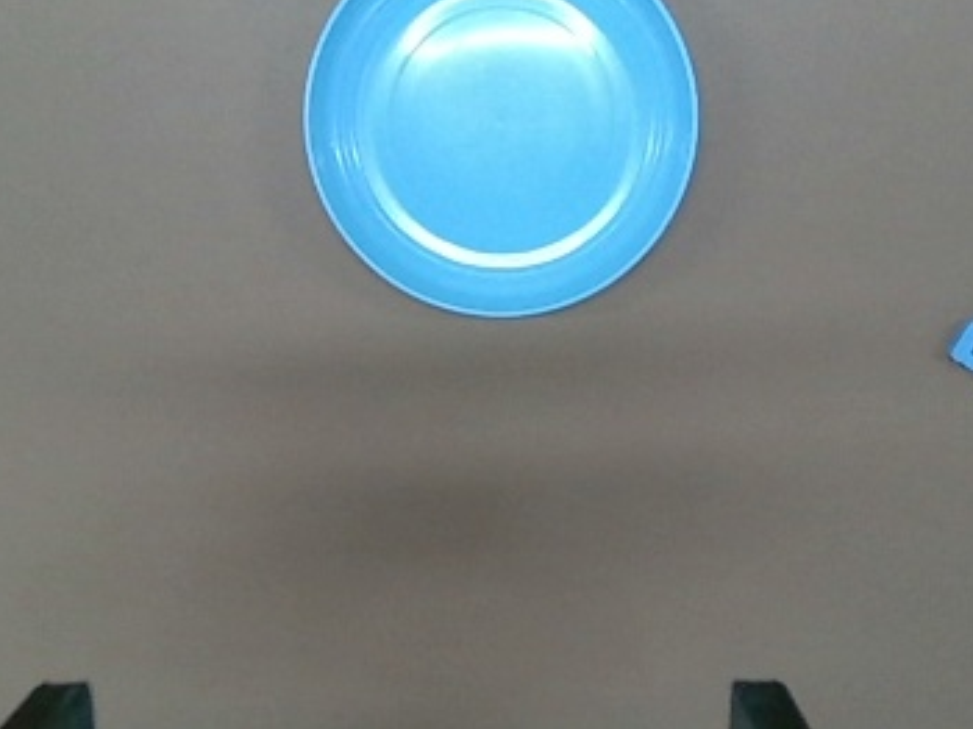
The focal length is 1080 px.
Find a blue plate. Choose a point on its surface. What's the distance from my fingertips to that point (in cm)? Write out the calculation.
Where the fingertips would meet: at (416, 706), depth: about 16.4 cm
Blue plate: at (504, 90), depth: about 55.1 cm
Ahead = object depth - fingertip depth = 55.1 - 16.4 = 38.7 cm
Right of the fingertips: about 2.1 cm
Down from the fingertips: about -16.9 cm
Distance = sqrt(ahead^2 + right^2 + down^2) = sqrt(38.7^2 + 2.1^2 + (-16.9)^2) = 42.3 cm
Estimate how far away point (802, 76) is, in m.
0.554
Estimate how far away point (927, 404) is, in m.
0.581
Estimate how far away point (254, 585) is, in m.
0.606
